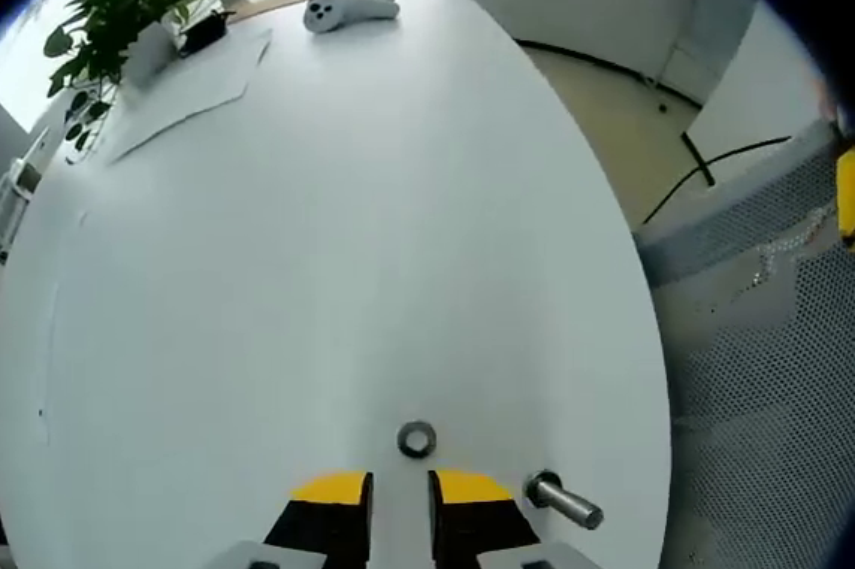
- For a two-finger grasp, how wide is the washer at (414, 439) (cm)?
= 1.9
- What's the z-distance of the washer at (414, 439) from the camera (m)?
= 0.151
